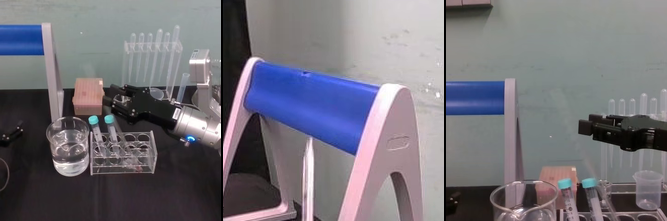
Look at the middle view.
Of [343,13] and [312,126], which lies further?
[343,13]

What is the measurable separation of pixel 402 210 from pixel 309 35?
79.6cm

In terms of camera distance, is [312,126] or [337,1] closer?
[312,126]

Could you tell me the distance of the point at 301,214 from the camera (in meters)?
0.701

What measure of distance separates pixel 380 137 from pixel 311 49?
806mm

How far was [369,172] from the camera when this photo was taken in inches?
14.40

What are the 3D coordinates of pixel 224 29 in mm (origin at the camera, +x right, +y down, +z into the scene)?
(-290, -216, 1050)

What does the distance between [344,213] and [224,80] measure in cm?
76.5

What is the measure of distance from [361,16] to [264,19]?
490 millimetres

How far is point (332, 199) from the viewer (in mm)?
1134

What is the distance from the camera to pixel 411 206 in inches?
16.25

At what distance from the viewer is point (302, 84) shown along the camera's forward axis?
480 millimetres

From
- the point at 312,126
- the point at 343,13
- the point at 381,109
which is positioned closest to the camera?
the point at 381,109

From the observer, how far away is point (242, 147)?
1200mm

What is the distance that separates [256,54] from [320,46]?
39.5cm

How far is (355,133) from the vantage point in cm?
39.4

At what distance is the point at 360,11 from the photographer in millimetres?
966

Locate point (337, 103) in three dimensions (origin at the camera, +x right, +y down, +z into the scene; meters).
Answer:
(0.003, -0.006, 0.424)

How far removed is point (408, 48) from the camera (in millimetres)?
856

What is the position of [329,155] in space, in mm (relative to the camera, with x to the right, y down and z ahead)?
(-12, 126, 1123)

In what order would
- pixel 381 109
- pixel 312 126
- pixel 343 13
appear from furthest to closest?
pixel 343 13 → pixel 312 126 → pixel 381 109

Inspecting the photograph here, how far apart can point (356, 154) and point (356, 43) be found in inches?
25.19
